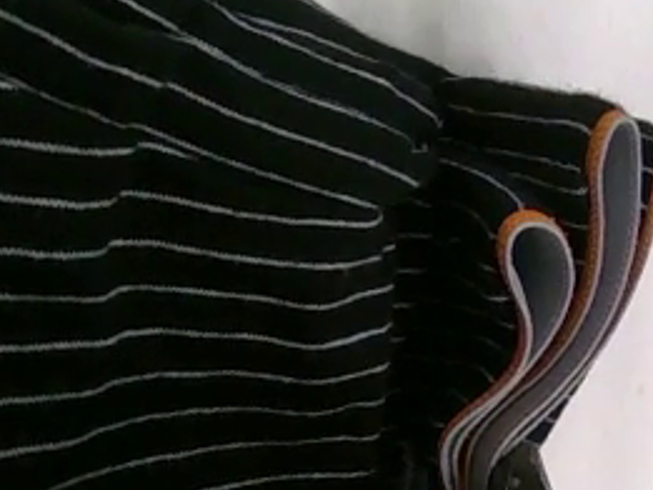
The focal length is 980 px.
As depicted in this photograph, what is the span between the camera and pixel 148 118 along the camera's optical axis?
0.371 ft

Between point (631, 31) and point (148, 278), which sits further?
point (631, 31)

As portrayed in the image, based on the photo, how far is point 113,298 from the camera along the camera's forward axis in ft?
0.371

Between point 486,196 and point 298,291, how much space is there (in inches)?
1.21

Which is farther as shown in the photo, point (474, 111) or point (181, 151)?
point (474, 111)

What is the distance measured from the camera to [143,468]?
11.7cm

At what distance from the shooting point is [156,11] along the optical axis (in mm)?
113

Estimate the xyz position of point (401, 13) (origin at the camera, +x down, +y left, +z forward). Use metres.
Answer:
(-0.035, -0.012, 0.150)

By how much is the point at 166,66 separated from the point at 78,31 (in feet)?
0.035

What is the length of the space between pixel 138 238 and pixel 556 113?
2.40 inches

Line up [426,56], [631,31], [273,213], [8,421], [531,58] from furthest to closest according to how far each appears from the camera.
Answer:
[631,31] → [531,58] → [426,56] → [273,213] → [8,421]

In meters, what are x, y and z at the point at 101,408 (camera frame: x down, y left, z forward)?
(0.018, 0.024, 0.113)

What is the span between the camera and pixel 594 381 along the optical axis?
208 mm

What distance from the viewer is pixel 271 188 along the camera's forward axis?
12.5cm

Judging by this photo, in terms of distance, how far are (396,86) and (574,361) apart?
46mm

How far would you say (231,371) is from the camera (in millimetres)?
125

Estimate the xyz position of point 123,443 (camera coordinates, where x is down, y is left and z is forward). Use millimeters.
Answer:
(23, 22, 115)

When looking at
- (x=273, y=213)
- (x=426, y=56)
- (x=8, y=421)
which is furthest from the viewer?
(x=426, y=56)

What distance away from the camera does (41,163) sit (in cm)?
10.4

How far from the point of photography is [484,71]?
6.58 inches

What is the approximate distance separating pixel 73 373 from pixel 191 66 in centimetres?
3.6

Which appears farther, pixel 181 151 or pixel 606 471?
pixel 606 471

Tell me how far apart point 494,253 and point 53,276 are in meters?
0.059
